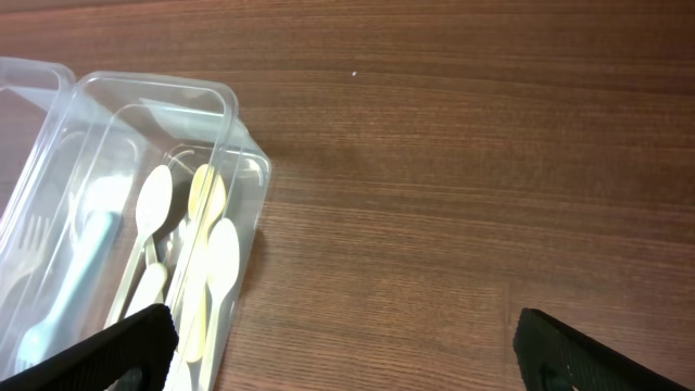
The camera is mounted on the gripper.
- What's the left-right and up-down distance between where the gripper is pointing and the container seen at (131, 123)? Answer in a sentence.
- Move the gripper 18.0 centimeters to the left and 0.3 centimeters up.
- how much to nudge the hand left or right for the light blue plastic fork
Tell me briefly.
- Around 22.2 centimeters to the left.
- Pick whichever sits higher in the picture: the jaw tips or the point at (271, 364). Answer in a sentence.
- In the picture, the jaw tips appear higher than the point at (271, 364).
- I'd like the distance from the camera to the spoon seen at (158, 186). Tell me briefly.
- Close to 30.5 centimeters.
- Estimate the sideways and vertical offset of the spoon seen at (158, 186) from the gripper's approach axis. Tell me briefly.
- Go 16.3 centimeters to the left and 4.9 centimeters down.
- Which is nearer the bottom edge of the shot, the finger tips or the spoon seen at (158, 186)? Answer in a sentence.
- The finger tips are nearer the bottom of the shot than the spoon seen at (158, 186).
